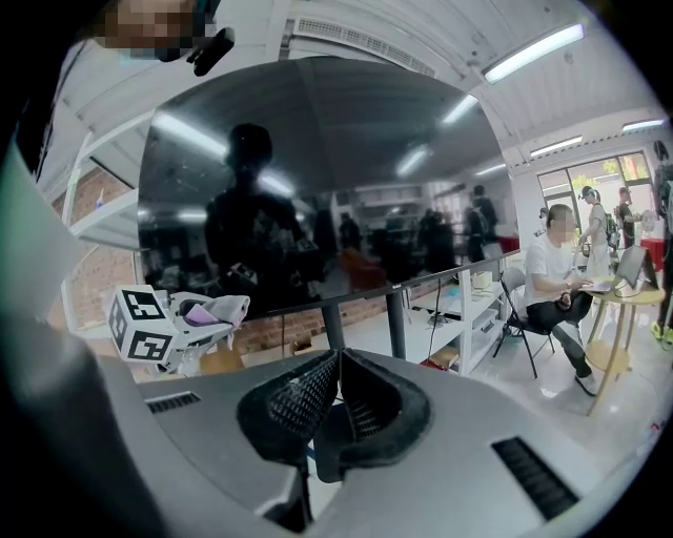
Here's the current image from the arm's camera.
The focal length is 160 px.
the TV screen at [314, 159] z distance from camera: 297 millimetres
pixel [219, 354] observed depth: 513 millimetres
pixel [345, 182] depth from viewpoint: 314 millimetres
